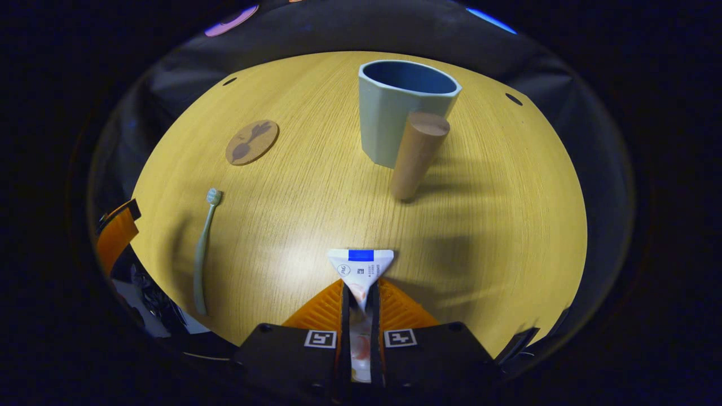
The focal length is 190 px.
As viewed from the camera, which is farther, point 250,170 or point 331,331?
point 250,170

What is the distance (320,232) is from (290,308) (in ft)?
0.257

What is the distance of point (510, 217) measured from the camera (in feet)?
0.443

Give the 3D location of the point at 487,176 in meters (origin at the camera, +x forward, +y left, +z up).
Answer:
(0.149, -0.129, 0.036)

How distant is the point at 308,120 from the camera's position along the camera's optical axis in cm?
17.8

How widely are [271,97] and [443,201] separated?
0.287 meters

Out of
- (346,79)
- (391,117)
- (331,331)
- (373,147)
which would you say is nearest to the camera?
(331,331)

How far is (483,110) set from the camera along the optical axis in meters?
0.186

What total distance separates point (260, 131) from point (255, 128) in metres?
0.014

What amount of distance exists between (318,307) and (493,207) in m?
0.174

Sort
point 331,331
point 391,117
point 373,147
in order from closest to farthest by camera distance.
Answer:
point 331,331
point 391,117
point 373,147

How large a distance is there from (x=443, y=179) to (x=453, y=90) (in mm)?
91

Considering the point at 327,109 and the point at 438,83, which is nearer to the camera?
the point at 438,83

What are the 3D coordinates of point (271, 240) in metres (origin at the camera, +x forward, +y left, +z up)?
(0.135, 0.075, -0.031)

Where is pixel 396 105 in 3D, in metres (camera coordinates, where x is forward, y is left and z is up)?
(0.082, -0.019, 0.063)

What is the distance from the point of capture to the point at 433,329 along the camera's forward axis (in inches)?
2.41

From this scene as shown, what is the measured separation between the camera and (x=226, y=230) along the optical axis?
13.8 cm

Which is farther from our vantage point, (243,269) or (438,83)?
(243,269)

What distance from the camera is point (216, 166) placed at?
6.43 inches

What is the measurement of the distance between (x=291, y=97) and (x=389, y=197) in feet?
0.712

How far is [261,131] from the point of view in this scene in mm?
173

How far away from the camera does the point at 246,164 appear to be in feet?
0.528

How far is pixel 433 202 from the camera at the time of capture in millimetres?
142
